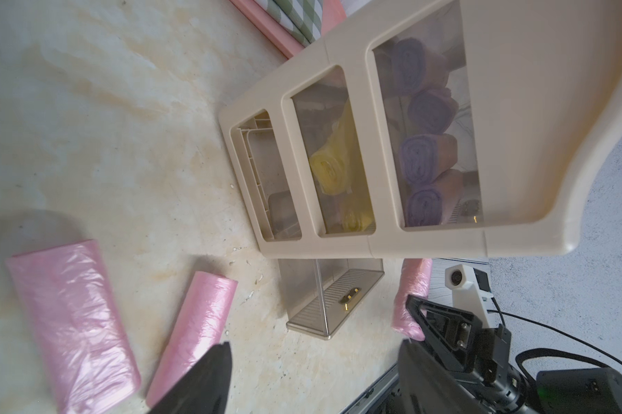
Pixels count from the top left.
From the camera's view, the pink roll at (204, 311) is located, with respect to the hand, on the left.
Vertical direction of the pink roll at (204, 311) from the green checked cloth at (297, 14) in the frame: down
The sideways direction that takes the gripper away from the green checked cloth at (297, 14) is right.
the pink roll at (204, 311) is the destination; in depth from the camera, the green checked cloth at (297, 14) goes closer
